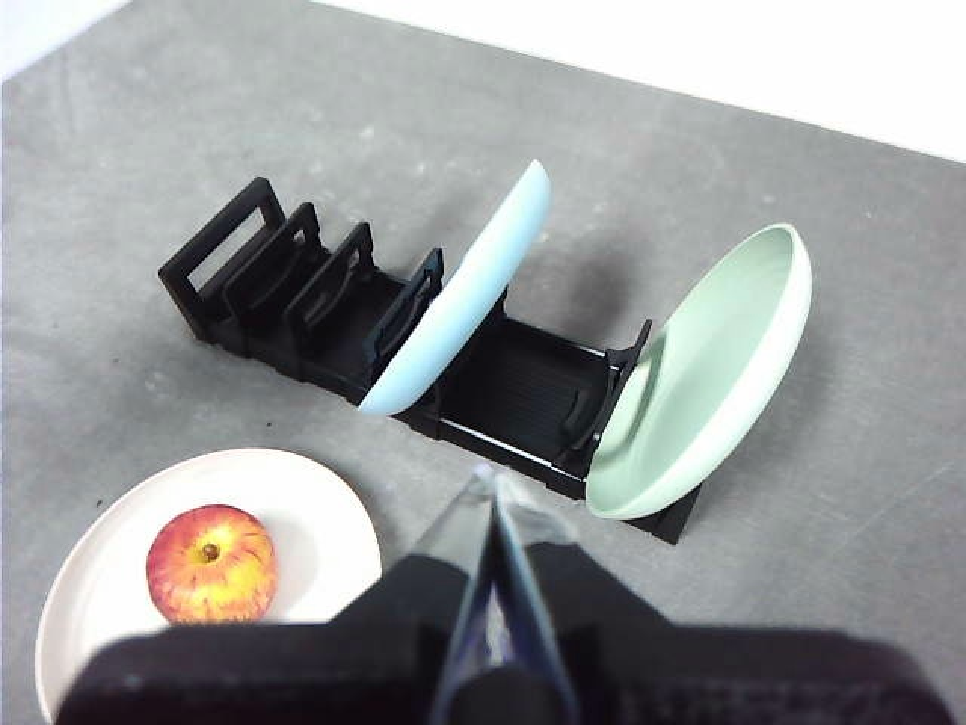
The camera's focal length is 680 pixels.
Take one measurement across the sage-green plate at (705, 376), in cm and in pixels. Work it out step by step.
Real size: about 17.1 cm
Edge pixels: (605, 515), (802, 244)
Apparent size = sqrt((802 - 605)^2 + (515 - 244)^2) = 335 px
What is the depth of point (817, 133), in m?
0.68
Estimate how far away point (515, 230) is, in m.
0.36
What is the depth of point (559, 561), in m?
0.10
